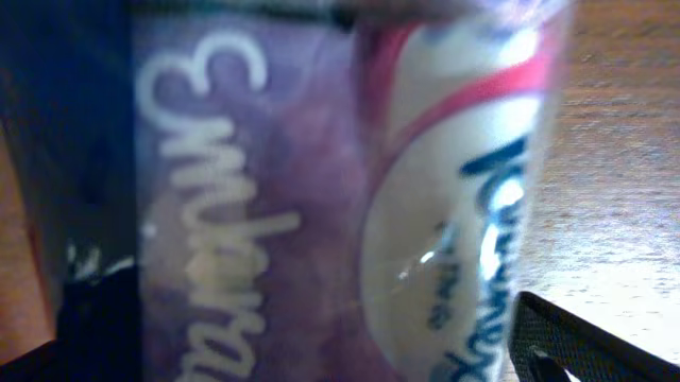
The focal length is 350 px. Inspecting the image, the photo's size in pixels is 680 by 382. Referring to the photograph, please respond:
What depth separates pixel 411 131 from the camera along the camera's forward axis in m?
0.09

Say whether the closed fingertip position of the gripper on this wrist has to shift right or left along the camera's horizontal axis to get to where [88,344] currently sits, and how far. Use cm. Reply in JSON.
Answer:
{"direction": "left", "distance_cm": 4.9}

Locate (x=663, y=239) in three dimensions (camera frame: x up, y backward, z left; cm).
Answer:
(-1.4, -9.8, -9.3)

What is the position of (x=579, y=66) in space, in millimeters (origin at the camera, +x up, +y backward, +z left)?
(32, -86, -60)

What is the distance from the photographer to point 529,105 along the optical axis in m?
0.09

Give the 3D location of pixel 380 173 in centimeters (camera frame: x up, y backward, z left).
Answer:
(0.5, -9.3, -1.1)

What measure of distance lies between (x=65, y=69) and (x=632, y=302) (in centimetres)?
17.8

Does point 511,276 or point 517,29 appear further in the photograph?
point 511,276

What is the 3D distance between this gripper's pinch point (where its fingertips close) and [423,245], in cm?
3.1

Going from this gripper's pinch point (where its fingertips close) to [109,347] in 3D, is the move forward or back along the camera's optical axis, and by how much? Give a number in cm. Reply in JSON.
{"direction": "back", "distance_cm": 2.5}

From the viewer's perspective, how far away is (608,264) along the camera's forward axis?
0.332 ft

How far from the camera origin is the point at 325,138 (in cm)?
9.1

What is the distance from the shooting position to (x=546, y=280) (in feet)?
0.34

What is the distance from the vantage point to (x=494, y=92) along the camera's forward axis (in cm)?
8.7

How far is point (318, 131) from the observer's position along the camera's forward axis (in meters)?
0.09

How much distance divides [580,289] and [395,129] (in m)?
0.08

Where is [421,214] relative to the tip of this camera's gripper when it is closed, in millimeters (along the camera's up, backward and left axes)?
(27, -1, -23)

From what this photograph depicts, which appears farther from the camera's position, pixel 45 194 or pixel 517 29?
pixel 45 194

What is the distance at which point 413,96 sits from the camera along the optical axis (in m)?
0.09

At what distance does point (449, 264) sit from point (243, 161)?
0.07 metres

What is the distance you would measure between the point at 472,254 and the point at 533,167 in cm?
2.9

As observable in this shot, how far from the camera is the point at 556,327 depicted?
76 millimetres

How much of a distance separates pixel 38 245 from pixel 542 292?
160mm

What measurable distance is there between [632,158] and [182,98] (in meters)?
0.12
